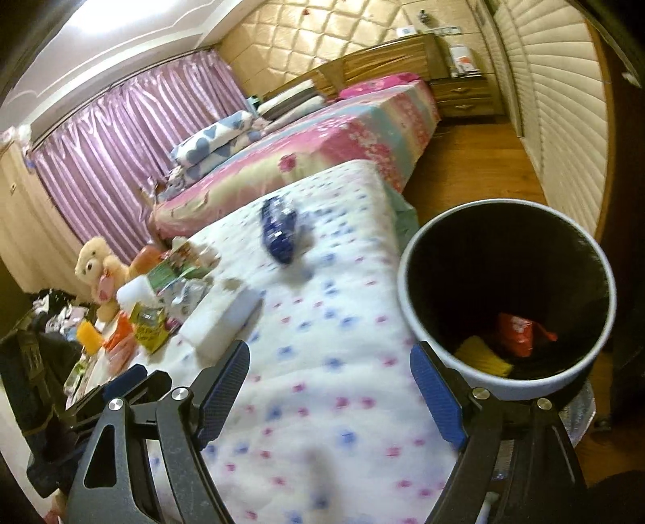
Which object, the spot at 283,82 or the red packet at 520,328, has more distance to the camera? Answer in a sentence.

Depth comparison of the spot at 283,82 and the red packet at 520,328: the farther is the spot at 283,82.

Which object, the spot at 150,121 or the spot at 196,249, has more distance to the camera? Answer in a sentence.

Depth comparison of the spot at 150,121 and the spot at 196,249: the farther is the spot at 150,121.

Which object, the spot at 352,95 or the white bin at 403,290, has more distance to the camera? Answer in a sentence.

Depth comparison of the spot at 352,95 and the white bin at 403,290: the farther is the spot at 352,95.

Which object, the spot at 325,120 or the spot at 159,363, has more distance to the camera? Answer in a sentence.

Depth comparison of the spot at 325,120 and the spot at 159,363: the farther is the spot at 325,120.

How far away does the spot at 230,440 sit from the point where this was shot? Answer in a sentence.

The estimated depth of the spot at 230,440 from the camera is 12.9 cm.

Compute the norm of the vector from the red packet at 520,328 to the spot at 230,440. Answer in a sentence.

Measured in 3D, the distance from the red packet at 520,328 to the spot at 230,440 is 29.7 cm.

